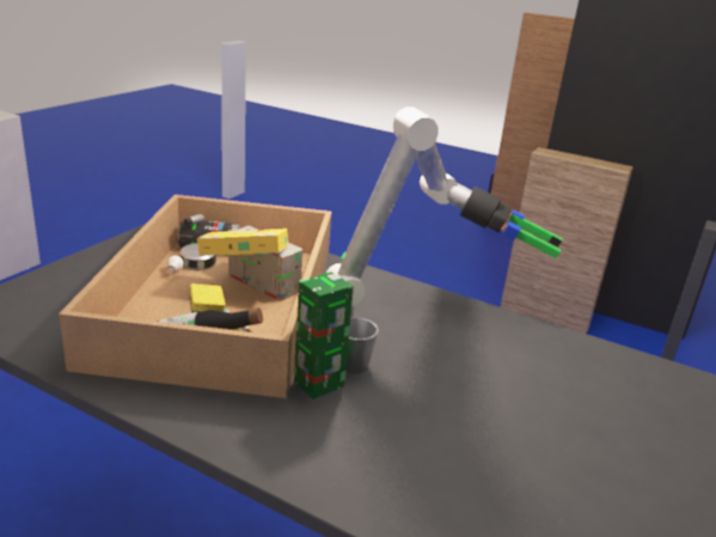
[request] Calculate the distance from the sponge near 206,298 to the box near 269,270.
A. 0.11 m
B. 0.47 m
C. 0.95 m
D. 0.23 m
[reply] D.
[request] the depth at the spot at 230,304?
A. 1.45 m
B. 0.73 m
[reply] A.
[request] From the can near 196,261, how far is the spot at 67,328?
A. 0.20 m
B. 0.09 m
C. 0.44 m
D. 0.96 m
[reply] C.
